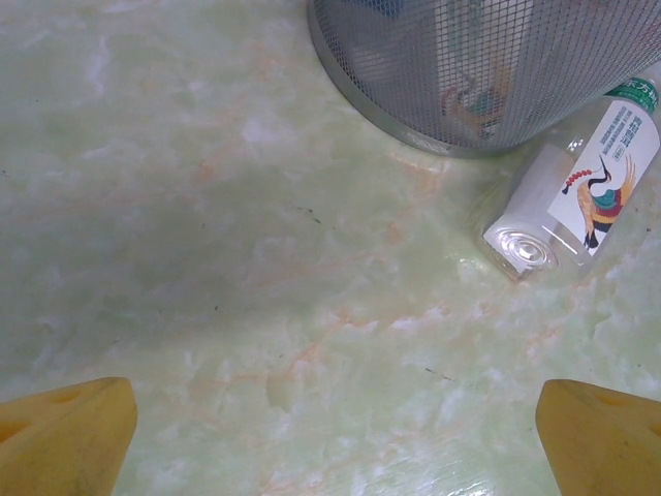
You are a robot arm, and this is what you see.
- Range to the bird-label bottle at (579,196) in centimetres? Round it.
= 24
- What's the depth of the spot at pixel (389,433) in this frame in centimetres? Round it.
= 23
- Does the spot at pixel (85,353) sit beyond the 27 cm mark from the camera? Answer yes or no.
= No.
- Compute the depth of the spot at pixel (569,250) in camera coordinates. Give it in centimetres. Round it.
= 23
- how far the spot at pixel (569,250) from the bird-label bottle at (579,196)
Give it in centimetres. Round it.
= 3
